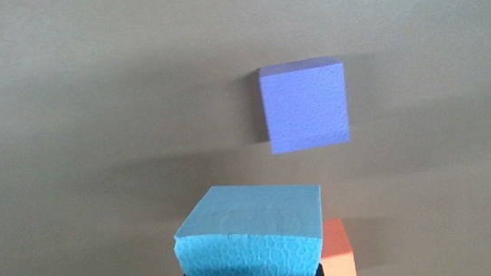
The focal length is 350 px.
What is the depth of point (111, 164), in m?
0.328
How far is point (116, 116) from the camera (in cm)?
31.2
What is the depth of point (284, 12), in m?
0.285
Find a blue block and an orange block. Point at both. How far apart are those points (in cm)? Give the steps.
Blue block: at (305, 101), depth ≈ 25.0 cm
Orange block: at (339, 263), depth ≈ 30.6 cm
Offset across the image ≈ 13.8 cm
Depth offset = 30.6 - 25.0 = 5.6 cm
Straight-line distance = sqrt(offset across the image^2 + depth offset^2) = sqrt(13.8^2 + 5.6^2) = 14.9 cm
